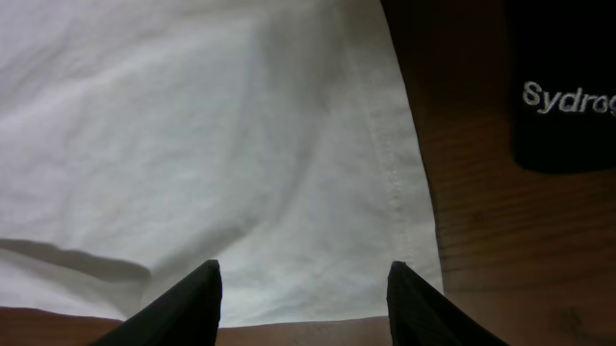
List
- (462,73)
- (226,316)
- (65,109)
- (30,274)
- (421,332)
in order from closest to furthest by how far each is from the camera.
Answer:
1. (421,332)
2. (462,73)
3. (65,109)
4. (226,316)
5. (30,274)

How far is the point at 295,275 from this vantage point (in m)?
0.192

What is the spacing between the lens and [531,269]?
0.530ft

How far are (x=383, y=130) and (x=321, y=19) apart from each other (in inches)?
2.29

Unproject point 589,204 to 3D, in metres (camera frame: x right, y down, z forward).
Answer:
(0.133, 0.015, 0.145)

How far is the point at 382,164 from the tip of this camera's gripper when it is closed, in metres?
0.083

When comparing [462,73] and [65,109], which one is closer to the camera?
[462,73]

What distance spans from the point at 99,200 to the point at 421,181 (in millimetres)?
197

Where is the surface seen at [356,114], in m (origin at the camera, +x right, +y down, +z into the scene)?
(0.025, -0.028, 0.152)

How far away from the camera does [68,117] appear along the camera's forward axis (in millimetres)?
183

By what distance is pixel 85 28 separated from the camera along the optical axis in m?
0.162

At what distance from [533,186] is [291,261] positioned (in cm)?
13.3

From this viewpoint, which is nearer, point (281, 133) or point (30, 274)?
point (281, 133)

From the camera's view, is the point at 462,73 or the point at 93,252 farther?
the point at 93,252

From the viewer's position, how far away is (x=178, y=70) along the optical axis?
6.32 inches

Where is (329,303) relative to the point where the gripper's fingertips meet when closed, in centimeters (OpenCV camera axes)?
(1.6, 4.7, 10.0)

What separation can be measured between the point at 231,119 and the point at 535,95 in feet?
0.443

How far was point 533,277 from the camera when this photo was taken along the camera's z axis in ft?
0.534

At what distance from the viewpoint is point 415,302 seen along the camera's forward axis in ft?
0.238

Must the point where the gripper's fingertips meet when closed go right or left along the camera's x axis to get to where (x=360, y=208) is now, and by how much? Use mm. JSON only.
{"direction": "right", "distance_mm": 30}

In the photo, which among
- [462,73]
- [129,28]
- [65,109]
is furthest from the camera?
[65,109]

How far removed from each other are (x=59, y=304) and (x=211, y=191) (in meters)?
0.181

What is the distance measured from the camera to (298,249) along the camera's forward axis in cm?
18.5

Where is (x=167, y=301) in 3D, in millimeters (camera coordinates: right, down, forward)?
(-30, 28, 67)

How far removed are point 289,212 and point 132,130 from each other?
3.99 inches

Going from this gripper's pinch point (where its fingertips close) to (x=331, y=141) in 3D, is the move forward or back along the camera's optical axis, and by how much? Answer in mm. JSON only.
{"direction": "forward", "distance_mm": 64}

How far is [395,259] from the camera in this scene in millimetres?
175
